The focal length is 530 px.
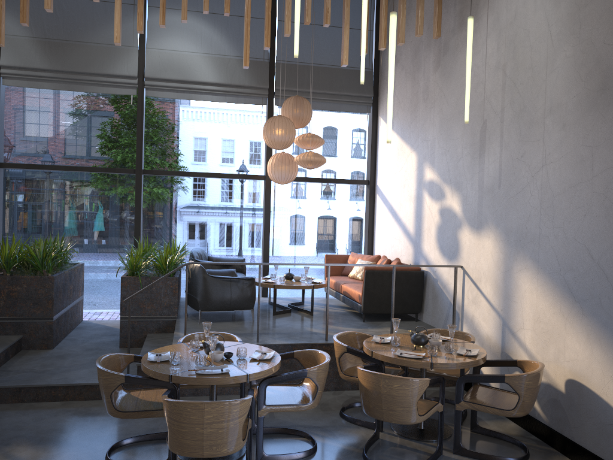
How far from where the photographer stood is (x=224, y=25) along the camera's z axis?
862cm

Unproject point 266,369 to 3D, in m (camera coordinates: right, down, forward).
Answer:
(-0.30, 1.04, 3.97)

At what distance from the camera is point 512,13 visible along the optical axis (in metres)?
5.31

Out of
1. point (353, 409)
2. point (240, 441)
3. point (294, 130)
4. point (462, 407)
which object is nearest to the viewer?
point (240, 441)

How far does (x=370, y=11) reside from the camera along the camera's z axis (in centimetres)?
914

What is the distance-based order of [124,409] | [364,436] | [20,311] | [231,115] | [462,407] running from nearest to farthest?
[124,409], [462,407], [364,436], [20,311], [231,115]

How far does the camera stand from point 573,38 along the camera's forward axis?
4439mm

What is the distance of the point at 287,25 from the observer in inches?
238

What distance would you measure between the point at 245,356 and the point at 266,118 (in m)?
5.48

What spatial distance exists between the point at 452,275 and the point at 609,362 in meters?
2.53

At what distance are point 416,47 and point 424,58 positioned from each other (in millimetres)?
373

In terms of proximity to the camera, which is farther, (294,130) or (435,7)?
(294,130)

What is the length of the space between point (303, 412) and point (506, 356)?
2084 mm

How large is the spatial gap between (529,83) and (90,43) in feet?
21.3

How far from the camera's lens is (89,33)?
8197 mm

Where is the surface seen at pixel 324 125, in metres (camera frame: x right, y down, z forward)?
(0.88, -5.22, 26.52)

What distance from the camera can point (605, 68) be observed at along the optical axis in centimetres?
409

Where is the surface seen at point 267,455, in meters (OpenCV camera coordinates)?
(-0.30, 1.73, 4.09)

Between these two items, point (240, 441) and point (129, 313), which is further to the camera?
point (129, 313)

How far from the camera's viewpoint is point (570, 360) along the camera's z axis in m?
4.38

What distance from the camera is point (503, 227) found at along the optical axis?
5381 millimetres

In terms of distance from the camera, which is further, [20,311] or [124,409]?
[20,311]

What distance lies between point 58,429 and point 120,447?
72 centimetres
